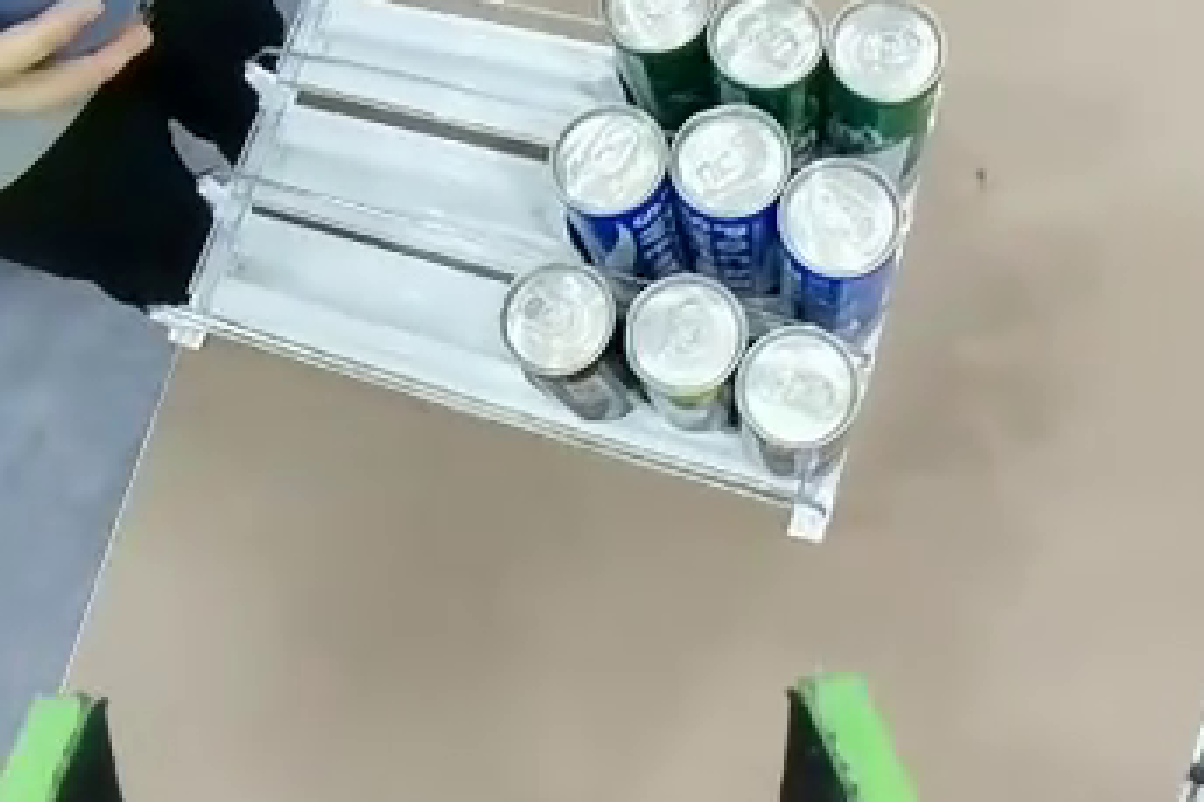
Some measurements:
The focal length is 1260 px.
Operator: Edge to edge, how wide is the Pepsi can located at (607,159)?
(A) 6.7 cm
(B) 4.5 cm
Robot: B
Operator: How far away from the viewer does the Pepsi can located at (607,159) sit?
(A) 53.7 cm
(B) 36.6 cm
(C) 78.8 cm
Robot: A
